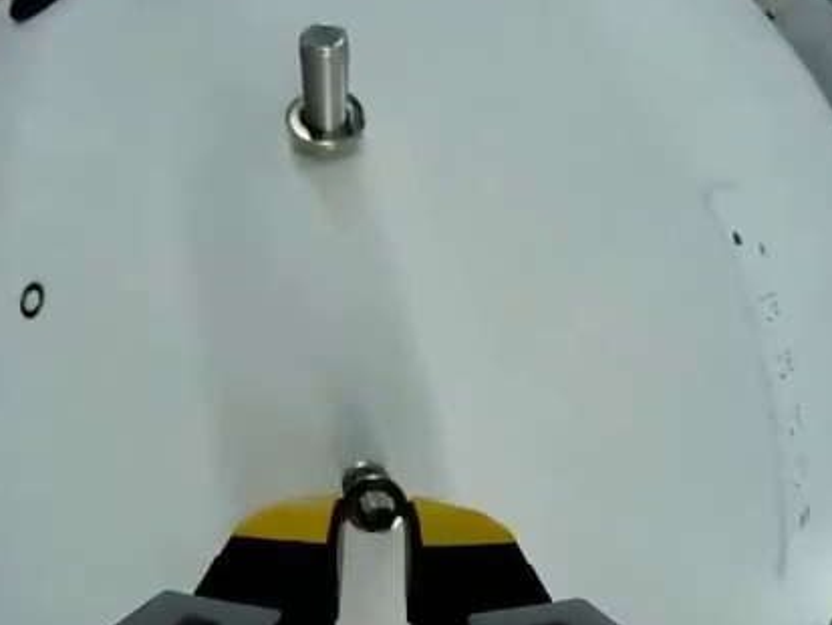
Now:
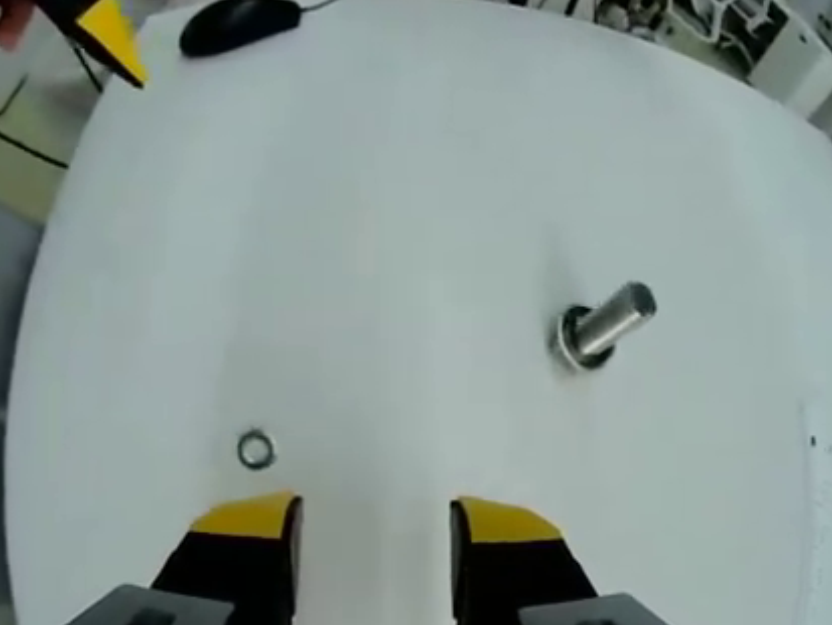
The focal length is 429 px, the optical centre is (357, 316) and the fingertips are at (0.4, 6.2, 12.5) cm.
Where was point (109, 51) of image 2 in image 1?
out of view
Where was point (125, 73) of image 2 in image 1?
out of view
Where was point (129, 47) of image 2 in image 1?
out of view
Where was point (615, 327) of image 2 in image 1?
[325, 78]
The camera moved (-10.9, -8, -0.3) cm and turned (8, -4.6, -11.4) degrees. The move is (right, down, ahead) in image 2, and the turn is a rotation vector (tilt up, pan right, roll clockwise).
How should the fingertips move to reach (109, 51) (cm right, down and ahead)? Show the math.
In image 1: out of view, so can't triangulate
Estimated depth ≈ 13.6 cm
Right of the camera ≈ -10.8 cm
Down from the camera ≈ -11.5 cm
Offset = (right, down, depth) - fingertips = (-10.8, -11.5, 13.6) - (0.4, 6.2, 12.5) = (-11.2, -17.7, 1.1) cm
Between the fingers? no
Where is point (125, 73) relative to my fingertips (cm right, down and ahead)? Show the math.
In image 1: out of view, so can't triangulate
Estimated depth ≈ 14.5 cm
Right of the camera ≈ -10.2 cm
Down from the camera ≈ -10.6 cm
Offset = (right, down, depth) - fingertips = (-10.2, -10.6, 14.5) - (0.4, 6.2, 12.5) = (-10.6, -16.8, 2.0) cm
Between the fingers? no
